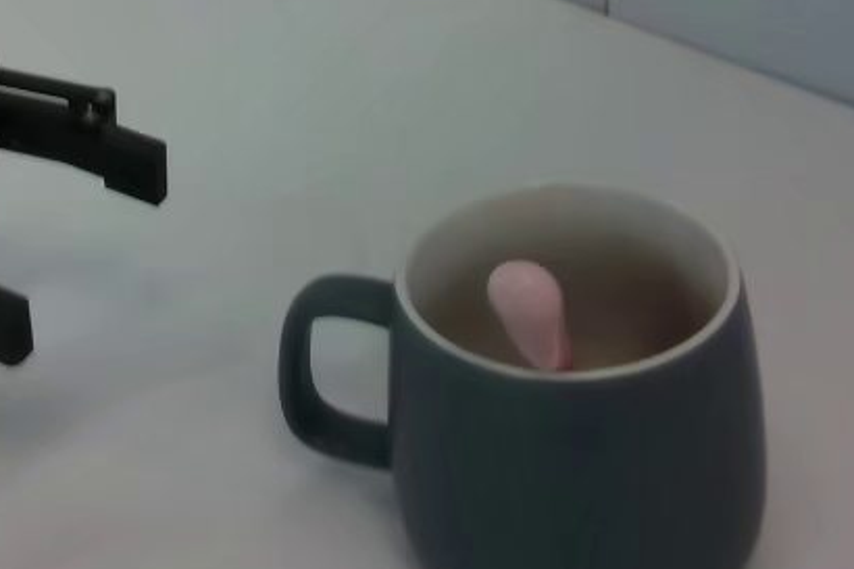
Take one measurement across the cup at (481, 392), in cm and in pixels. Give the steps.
Physical size ~ 12.2 cm
Opposite edges: (280, 392), (759, 392)
Size in the image = 759 - 280 = 479 px
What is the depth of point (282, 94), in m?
0.578
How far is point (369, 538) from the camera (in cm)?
34.6
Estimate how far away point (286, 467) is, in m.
0.373
